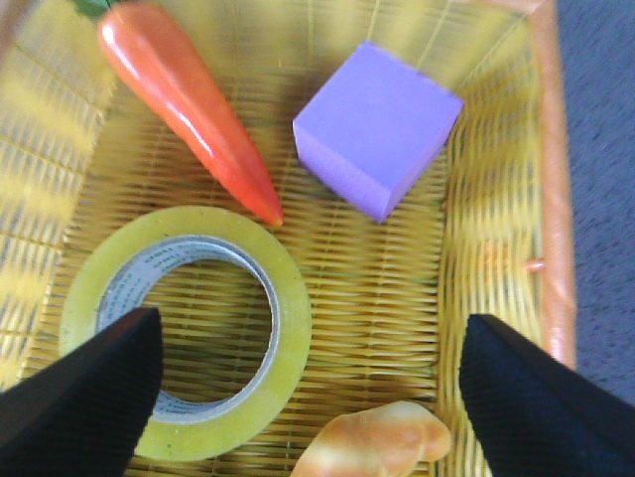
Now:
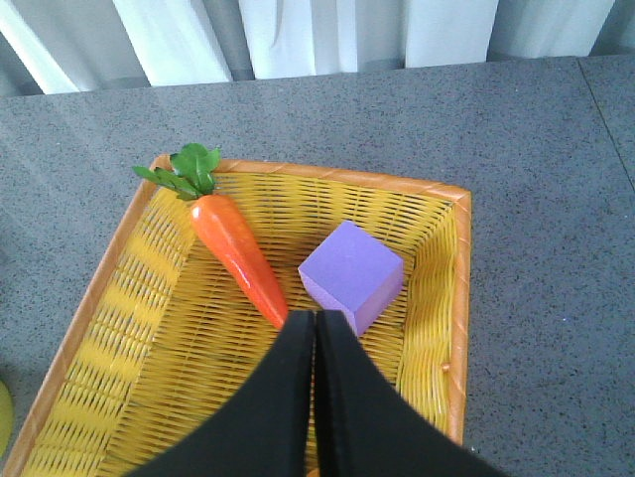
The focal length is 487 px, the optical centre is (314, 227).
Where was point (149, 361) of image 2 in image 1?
[62, 271]
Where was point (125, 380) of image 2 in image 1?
[26, 302]
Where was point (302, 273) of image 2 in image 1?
[299, 132]
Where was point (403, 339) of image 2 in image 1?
[445, 221]
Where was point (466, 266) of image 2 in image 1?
[559, 110]
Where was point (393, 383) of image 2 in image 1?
[433, 283]
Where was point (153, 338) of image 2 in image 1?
[64, 237]
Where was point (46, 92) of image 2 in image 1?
out of view
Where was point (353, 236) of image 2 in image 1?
[380, 68]
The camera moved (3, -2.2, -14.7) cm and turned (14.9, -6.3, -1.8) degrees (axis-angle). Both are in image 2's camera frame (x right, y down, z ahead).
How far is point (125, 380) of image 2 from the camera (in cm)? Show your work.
Match in image 1: (26, 302)
Lens distortion: small
Corrected for the turn = (26, 302) rotated by (-14.9, 6.3, 1.8) degrees = (72, 423)
Disparity in x = 72 - 125 = -53 px
Pixels from centre = 72 - 314 = -242 px
Depth = (focal length · move right - pixels from centre · move ahead) / disparity = (487 · 3 - (-242) · (-14.7)) / (-53) = (1461 - 3557.4) / (-53) = -2096.4 / (-53) = 39.6 cm
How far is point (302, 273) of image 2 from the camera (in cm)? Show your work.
Match in image 1: (299, 132)
Lens distortion: small
Corrected for the turn = (299, 132) rotated by (-14.9, 6.3, 1.8) degrees = (354, 260)
Disparity in x = 354 - 302 = 52 px
Pixels from centre = 354 - 314 = 40 px
Depth = (focal length · move right - pixels from centre · move ahead) / disparity = (487 · 3 - 40 · (-14.7)) / 52 = (1461 - (-588)) / 52 = 2049 / 52 = 39.4 cm
